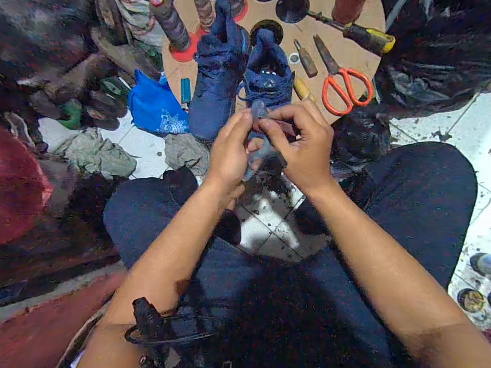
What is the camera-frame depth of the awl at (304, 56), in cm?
49.9
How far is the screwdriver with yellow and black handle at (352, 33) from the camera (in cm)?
47.9
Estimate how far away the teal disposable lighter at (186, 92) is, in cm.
54.0
